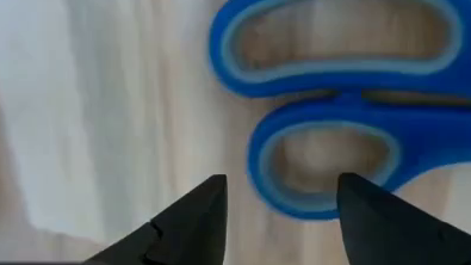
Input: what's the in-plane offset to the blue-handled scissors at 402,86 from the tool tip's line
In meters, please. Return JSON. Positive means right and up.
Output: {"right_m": 0.031, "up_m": 0.030}
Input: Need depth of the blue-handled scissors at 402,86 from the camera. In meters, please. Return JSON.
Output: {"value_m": 0.102}
